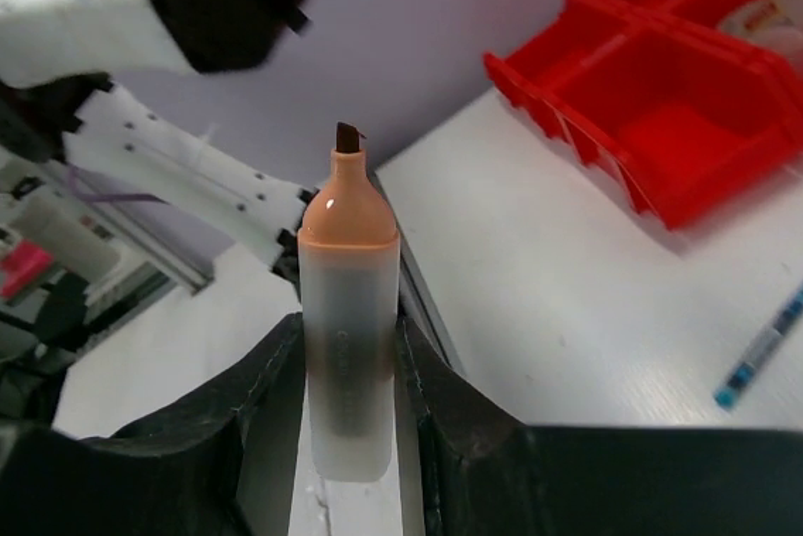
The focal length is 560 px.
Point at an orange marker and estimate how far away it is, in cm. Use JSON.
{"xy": [348, 234], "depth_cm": 12.3}
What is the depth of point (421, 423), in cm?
7.9
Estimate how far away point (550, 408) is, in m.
0.416
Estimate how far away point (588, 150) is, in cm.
52.4
